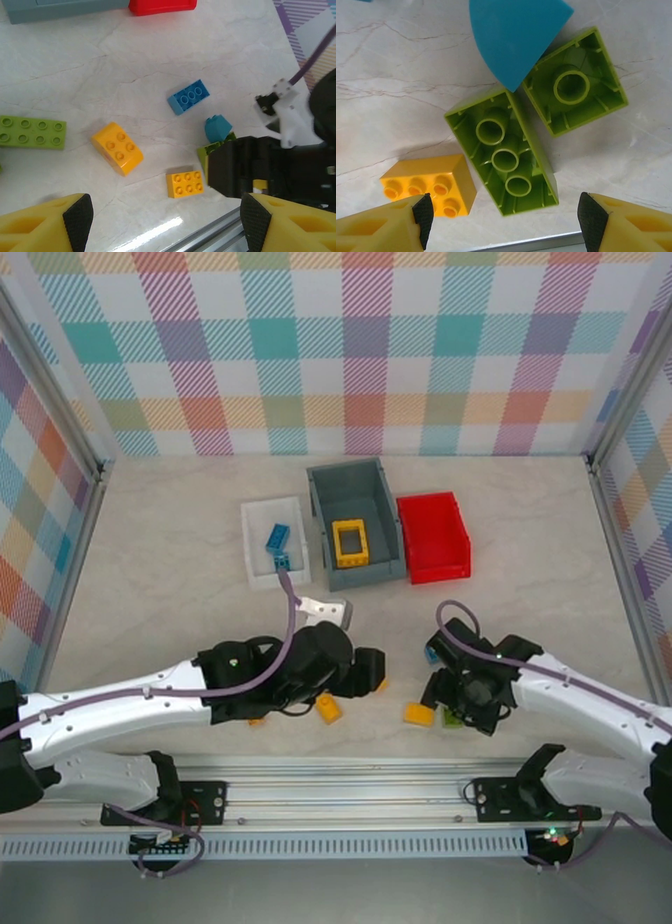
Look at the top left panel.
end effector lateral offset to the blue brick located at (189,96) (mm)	38 right
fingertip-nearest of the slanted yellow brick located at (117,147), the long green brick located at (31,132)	slanted yellow brick
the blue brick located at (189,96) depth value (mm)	328
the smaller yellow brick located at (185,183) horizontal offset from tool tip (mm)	28 right
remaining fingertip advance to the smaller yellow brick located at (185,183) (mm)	153
